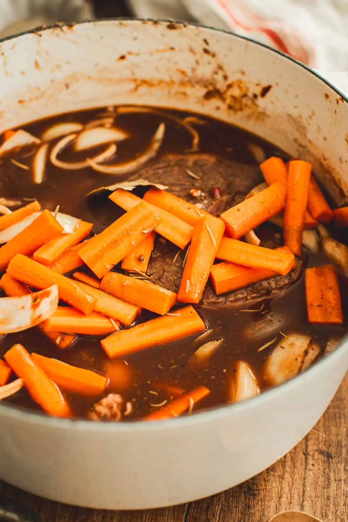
the sliced onion seen at x=135, y=161 range from camera = 65.9cm.
the carrot chunk seen at x=154, y=332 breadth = 1.6cm.
the carrot chunk seen at x=154, y=332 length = 6.6cm.
